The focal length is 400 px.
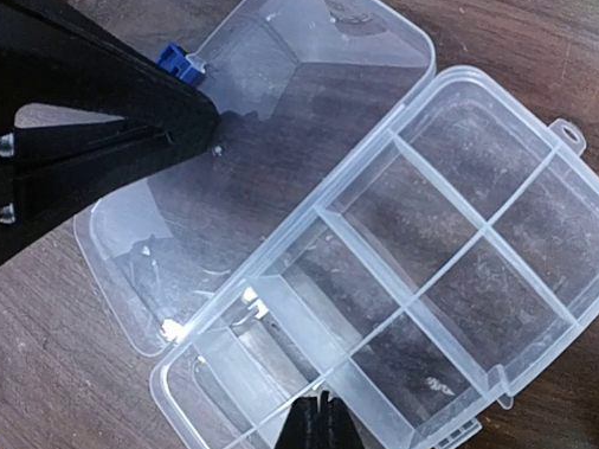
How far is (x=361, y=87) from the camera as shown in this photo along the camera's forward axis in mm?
110

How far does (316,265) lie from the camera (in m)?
0.105

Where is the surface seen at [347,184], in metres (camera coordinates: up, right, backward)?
(0.010, 0.012, -0.101)

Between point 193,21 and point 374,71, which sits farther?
point 193,21

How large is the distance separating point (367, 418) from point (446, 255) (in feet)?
0.153

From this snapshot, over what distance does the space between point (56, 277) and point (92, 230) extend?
0.033m

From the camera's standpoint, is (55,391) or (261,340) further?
(55,391)

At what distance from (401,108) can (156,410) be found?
0.133 metres

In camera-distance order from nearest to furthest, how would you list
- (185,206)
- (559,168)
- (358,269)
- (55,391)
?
(559,168) < (358,269) < (185,206) < (55,391)

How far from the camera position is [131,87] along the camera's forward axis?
81 millimetres

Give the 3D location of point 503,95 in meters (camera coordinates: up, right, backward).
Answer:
(0.034, 0.054, -0.094)

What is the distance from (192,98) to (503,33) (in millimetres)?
91

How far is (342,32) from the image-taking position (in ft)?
0.367

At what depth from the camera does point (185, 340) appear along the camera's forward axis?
11.6 cm

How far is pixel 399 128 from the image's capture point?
0.096 metres

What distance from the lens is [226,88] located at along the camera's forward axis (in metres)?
0.125

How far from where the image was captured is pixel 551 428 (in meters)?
0.089

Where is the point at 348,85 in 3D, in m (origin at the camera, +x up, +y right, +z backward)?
(0.040, 0.014, -0.111)

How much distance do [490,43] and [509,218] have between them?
5.0 centimetres

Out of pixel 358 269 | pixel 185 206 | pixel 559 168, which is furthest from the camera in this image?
pixel 185 206

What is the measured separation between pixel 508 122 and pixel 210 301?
0.099 meters

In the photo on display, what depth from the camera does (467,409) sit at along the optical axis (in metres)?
0.084

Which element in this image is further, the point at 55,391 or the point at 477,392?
the point at 55,391
